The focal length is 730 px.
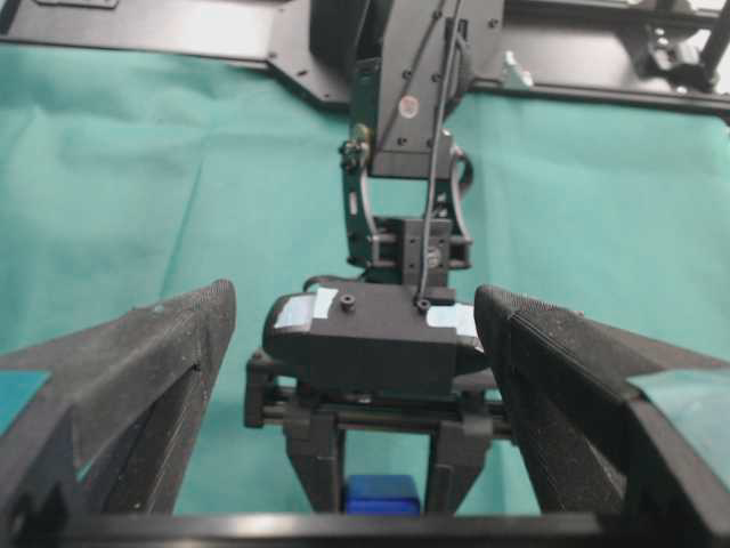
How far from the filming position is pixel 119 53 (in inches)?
26.61

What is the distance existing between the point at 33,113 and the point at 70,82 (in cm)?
4.6

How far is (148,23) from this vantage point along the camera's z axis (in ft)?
2.403

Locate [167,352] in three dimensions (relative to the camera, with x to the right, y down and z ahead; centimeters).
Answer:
(-2.8, 1.2, 10.8)

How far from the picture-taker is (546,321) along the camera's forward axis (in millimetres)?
120

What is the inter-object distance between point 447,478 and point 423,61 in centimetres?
16.5

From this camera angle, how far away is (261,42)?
71.9 centimetres

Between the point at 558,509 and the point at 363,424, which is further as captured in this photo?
the point at 363,424

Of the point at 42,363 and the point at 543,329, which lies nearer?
the point at 42,363

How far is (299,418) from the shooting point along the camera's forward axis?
0.279 m

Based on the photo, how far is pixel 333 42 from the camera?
0.647 m

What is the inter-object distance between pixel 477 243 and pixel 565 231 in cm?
7.5

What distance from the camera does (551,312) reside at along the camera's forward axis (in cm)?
12.4

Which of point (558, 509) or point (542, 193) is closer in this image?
point (558, 509)

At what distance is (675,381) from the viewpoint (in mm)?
86

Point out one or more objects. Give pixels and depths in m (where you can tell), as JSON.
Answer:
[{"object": "small bright blue cube", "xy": [383, 494]}, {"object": "green-clothed bench", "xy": [137, 193], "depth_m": 0.575}]

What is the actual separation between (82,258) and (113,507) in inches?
17.66

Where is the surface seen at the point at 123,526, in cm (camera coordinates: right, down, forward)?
(-2.3, 2.5, 7.1)
